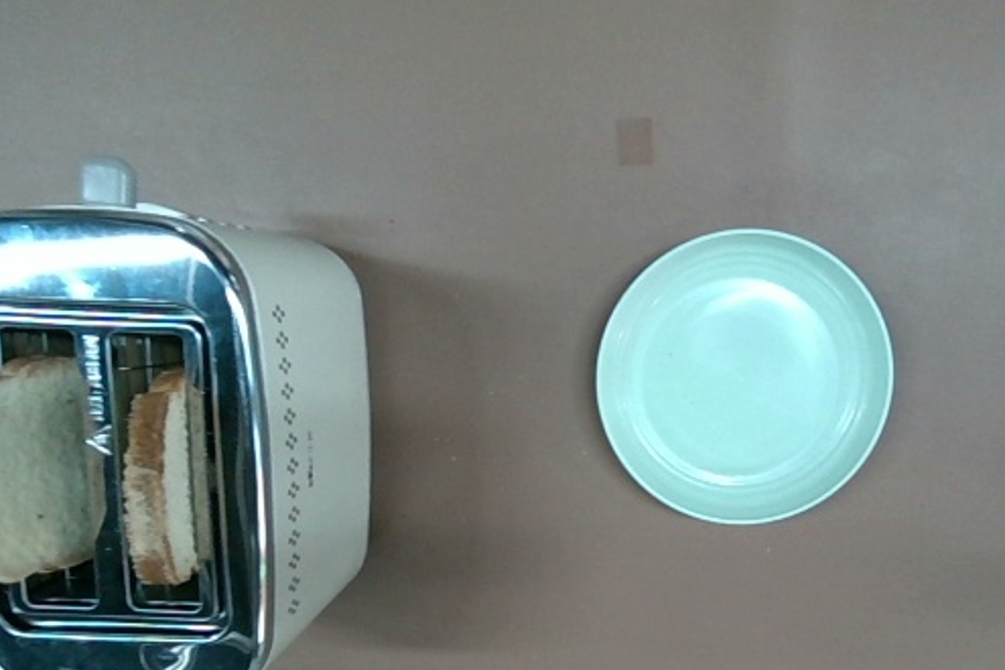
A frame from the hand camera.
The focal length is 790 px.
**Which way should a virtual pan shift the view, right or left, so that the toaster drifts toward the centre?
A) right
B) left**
B

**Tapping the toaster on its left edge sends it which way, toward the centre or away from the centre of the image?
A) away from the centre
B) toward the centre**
B

